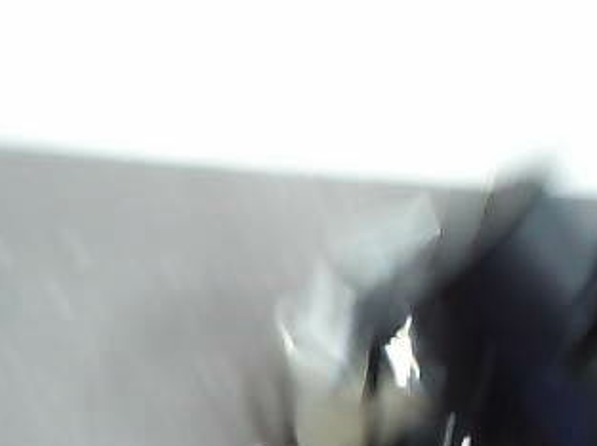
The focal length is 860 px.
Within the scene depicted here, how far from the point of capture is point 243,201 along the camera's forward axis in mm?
908

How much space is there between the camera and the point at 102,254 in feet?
2.54

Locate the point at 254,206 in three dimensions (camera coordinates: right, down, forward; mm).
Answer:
(-46, -17, 901)

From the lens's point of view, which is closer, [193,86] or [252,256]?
[252,256]

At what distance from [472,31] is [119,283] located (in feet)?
1.52

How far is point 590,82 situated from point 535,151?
0.10 metres

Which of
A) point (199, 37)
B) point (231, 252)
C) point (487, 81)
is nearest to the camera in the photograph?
point (231, 252)

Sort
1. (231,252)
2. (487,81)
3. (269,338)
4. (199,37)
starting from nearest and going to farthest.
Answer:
(269,338)
(231,252)
(199,37)
(487,81)

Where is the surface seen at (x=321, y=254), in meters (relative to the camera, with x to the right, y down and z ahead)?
(0.023, 0.031, 0.854)

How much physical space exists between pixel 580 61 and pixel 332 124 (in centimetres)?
28.3

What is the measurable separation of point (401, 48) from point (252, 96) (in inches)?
6.41

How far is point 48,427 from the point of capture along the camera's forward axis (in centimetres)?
58.2

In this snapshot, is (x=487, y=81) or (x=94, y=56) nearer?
(x=94, y=56)

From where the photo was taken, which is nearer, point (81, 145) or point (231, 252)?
point (231, 252)

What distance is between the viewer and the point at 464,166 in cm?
103.7

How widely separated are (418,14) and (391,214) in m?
0.21

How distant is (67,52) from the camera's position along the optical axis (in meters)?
0.86

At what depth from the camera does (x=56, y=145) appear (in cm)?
90.5

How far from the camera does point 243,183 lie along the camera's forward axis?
36.98 inches

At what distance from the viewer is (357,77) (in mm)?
938

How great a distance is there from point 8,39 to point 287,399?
1.455 ft

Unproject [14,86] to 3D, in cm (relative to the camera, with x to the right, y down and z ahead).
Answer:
(-27.9, -13.3, 86.4)

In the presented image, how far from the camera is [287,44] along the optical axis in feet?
2.96
